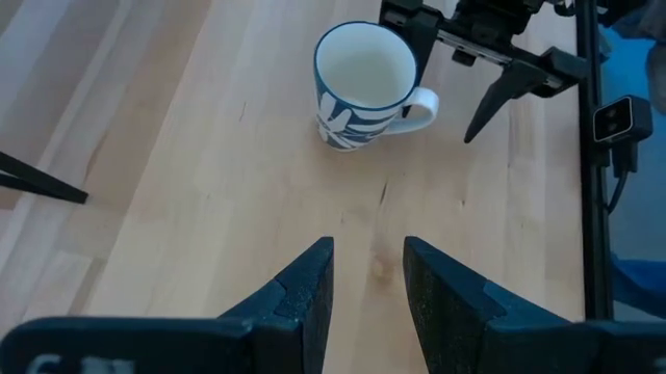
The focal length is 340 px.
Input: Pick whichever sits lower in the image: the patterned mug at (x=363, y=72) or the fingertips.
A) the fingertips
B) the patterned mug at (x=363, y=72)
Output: A
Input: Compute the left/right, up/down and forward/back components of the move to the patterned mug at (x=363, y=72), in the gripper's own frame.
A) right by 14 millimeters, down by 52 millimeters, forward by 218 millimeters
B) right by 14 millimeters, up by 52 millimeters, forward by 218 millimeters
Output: B
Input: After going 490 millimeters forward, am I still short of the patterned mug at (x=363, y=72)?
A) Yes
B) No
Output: B
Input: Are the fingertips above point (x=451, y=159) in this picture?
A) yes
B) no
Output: B
